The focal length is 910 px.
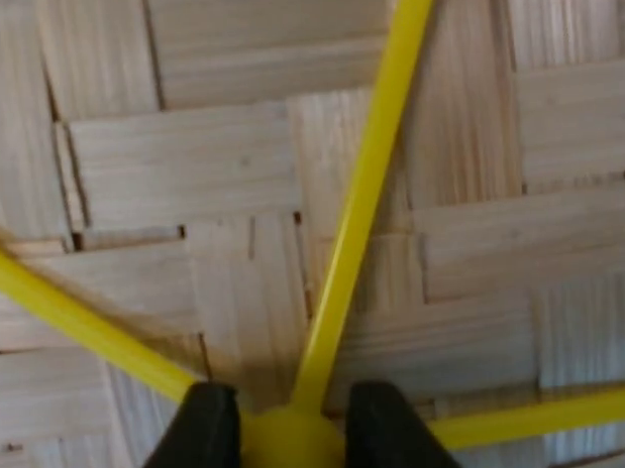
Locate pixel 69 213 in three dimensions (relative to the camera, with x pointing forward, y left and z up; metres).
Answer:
(0.110, 0.030, 0.003)

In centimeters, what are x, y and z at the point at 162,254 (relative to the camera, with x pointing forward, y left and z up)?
(11.1, 1.8, -0.3)

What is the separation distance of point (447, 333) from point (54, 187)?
5.2cm

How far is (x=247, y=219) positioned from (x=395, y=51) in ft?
0.087

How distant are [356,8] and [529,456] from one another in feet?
0.210

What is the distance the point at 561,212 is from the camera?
0.378ft

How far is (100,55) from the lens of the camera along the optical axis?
106 mm

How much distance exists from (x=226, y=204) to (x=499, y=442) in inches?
1.93

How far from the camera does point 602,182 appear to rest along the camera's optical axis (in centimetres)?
11.5

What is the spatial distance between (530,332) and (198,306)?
42mm

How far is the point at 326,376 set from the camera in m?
0.113

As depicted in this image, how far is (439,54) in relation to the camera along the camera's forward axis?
0.109 m

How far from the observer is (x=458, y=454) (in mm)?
125

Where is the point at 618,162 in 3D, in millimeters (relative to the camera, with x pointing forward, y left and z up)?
(115, -37, 9)

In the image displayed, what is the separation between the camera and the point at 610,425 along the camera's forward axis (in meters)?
0.125

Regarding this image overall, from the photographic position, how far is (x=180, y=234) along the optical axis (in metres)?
0.111

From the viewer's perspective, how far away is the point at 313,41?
0.107 metres

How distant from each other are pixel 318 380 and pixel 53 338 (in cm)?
3.4
